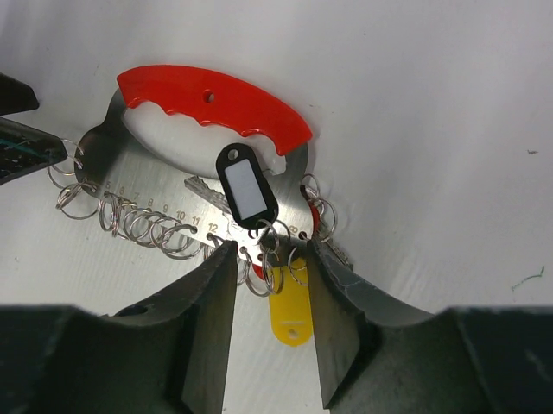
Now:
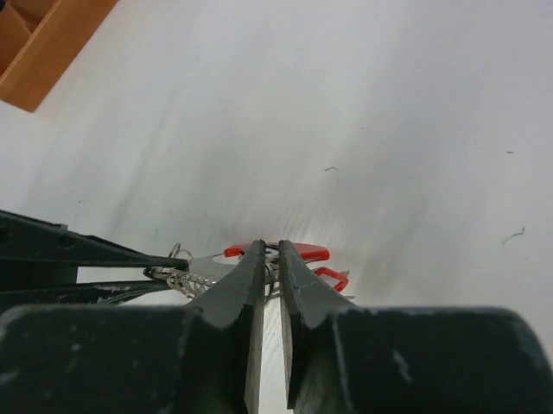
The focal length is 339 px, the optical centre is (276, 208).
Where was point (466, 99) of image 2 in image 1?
[466, 60]
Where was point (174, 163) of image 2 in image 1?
hidden
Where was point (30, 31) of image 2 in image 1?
out of view
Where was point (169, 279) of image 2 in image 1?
moved
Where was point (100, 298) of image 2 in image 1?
moved
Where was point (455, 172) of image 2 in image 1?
[446, 178]
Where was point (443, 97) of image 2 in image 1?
[431, 54]
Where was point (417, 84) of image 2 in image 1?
[391, 32]
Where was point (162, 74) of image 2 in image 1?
out of view
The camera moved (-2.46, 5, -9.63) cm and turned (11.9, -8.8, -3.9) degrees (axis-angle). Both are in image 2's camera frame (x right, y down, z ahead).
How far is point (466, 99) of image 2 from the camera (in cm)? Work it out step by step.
Match in image 1: (466, 60)
Lens distortion: small
Corrected for the turn = (466, 60) rotated by (-11.9, 8.8, 3.9) degrees = (534, 142)
Parallax in x = 534 - 466 = 68 px
Pixels from centre = 534 - 276 = 258 px
Depth = (focal length × move right - pixels from centre × move ahead) / parallax = (339 × (-2.46) - 258 × (-9.63)) / 68 = (-833.94 - (-2484.54)) / 68 = 1650.6 / 68 = 24.3 cm
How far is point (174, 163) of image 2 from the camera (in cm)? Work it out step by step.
Match in image 1: hidden, so can't triangulate
Depth by eye ≈ 33.4 cm
